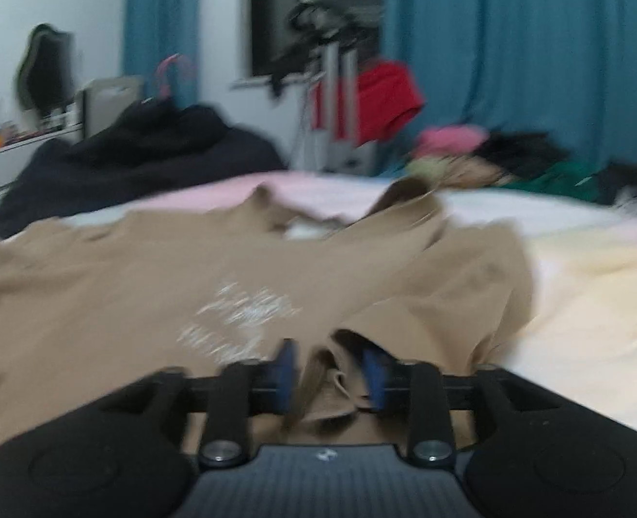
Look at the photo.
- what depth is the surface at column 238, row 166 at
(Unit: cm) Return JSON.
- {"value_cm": 53}
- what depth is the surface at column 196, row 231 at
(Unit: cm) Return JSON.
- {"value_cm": 33}
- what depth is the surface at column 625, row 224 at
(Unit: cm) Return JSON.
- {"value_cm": 34}
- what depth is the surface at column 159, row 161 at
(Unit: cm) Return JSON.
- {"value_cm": 47}
